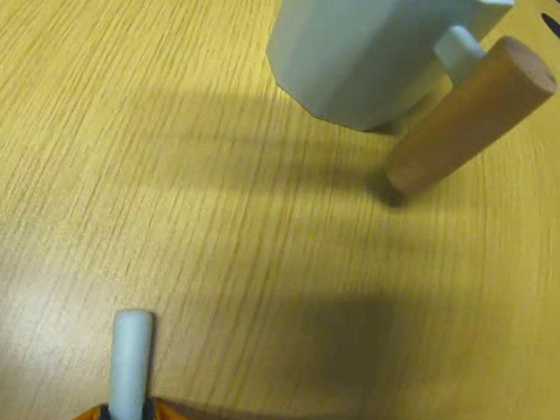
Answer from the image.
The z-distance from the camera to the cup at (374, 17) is 13.3 centimetres.
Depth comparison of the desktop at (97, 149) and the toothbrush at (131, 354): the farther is the desktop.
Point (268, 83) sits 19.5 centimetres from the camera.
